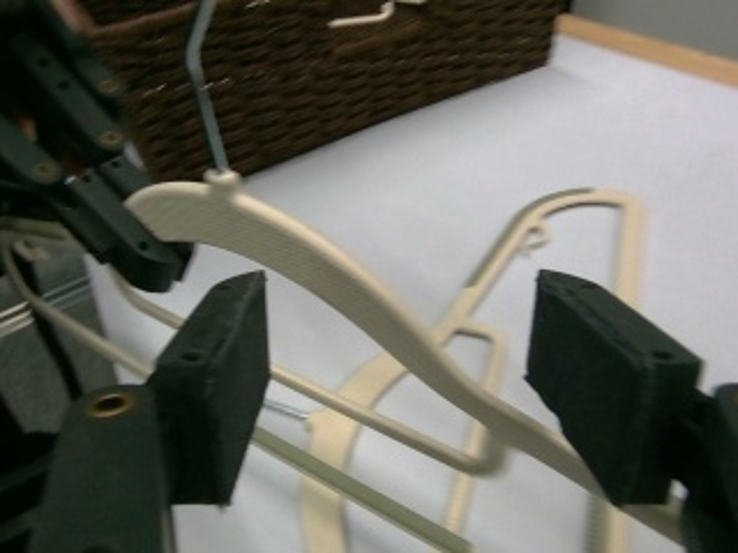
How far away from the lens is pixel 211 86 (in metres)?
0.327

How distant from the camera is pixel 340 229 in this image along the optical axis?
1.074 ft

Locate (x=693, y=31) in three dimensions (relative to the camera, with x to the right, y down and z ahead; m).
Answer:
(0.829, -0.630, 1.295)

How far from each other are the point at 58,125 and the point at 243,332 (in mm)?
130

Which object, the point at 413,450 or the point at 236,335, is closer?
the point at 236,335

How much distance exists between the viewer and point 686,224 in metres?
0.299

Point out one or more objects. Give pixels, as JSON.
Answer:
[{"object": "hanger", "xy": [330, 277]}]

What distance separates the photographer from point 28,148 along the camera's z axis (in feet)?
0.486

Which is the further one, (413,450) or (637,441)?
(413,450)

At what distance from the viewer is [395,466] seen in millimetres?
210

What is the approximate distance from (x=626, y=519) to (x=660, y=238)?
17.2 centimetres

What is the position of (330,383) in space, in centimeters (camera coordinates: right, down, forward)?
(-1.9, 5.2, 24.2)

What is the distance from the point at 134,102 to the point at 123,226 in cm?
20.1

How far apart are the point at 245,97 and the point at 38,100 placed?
0.193 m

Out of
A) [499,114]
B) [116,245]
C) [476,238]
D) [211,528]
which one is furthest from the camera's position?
[499,114]

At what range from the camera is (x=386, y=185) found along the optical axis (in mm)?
358

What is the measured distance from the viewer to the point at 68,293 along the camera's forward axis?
1.211 m

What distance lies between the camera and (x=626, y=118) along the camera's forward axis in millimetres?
391
